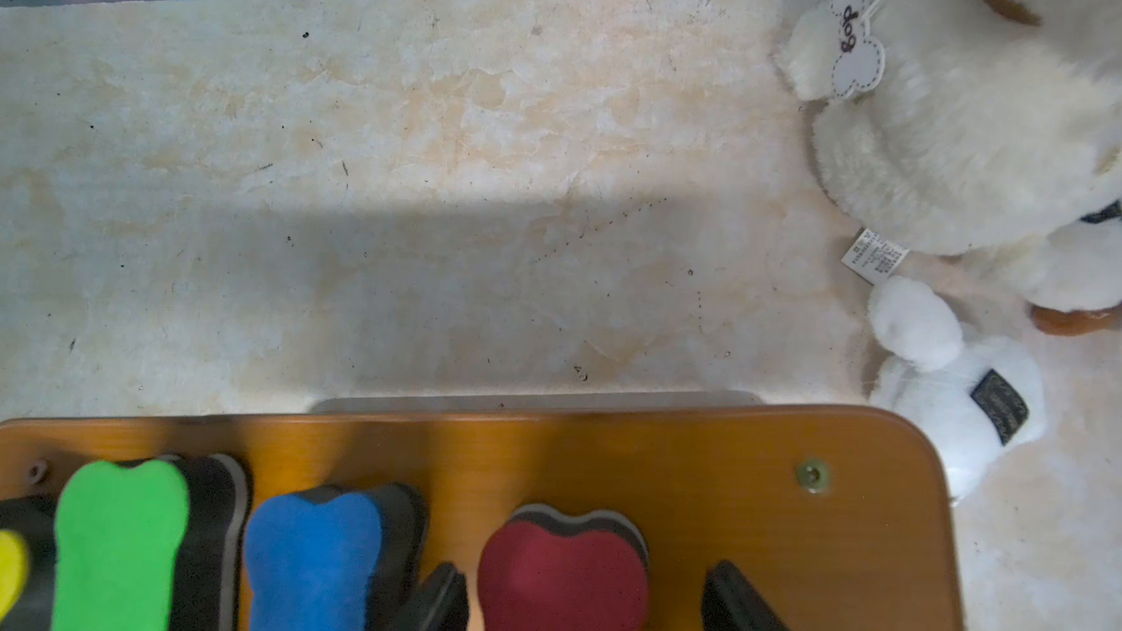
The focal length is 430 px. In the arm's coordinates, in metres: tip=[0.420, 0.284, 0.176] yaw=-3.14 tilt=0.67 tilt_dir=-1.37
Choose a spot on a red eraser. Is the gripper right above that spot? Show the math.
Red eraser: pixel (562, 603)
Where the gripper would land: (573, 585)
Offset right in the picture ≈ -0.001 m
Offset up in the picture ≈ -0.002 m
Picture right, in the arm's axes = (cos(yaw), sin(yaw)) = (cos(-3.14), sin(-3.14)) = (-1.000, -0.002)
Picture up, in the arm's axes = (-sin(yaw), cos(yaw)) = (0.002, -1.000)
Move = offset right × picture right + offset up × picture up = -0.001 × (-1.000, -0.002) + (-0.002) × (0.002, -1.000) = (0.001, 0.002) m
Target = tip + move = (0.420, 0.284) + (0.001, 0.002) = (0.421, 0.286) m
Distance to move = √(0.001² + 0.002²) = 0.002 m
Lined up (within 0.02 m)? 0.002 < 0.02, so yes
